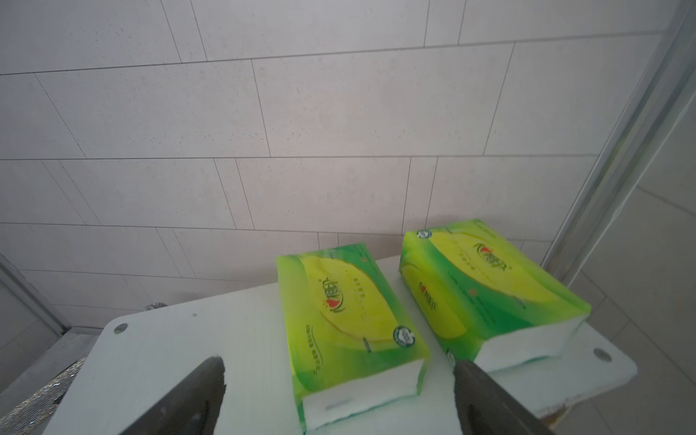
**Along the optical axis, what's the offset from the spot at pixel [168, 70] to the spot at pixel [49, 291] in millimeters? Just the number.**
329

**Camera-to-green pack located at [351, 327] range in millimeters? Just the number.**
187

**Does the gap between the lens and the spot at pixel [91, 404] exceed 500 millimetres? Reply YES or NO.**
NO

**Camera distance of the spot at pixel [561, 188] in millimeters? Just the number.**
353

**Which is closest to the camera between the spot at pixel [353, 225] and the spot at pixel [324, 141]?**
spot at pixel [324, 141]

**Work out how far the spot at pixel [297, 210] is from the camera's viewpoint. Answer in millimeters. Just the number.**
429

